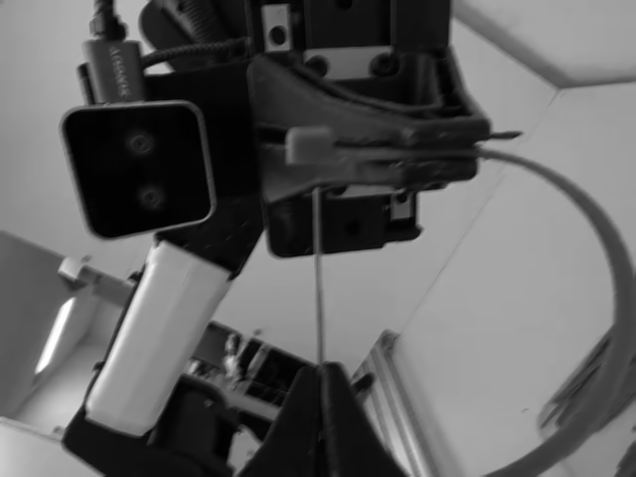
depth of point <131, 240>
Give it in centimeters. Its depth is about 80.2 centimetres.
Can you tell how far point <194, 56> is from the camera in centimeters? Close to 19.2 centimetres.
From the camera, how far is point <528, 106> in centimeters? Point <528, 106> sits about 77.3 centimetres away.
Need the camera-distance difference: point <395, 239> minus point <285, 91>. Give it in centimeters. 6.2 centimetres behind.
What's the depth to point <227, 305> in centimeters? About 85.4 centimetres.
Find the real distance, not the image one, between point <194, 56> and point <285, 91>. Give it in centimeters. The distance is about 11.4 centimetres.
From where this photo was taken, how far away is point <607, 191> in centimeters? Approximately 55.8 centimetres.
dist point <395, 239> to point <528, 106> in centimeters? Just about 76.8 centimetres.
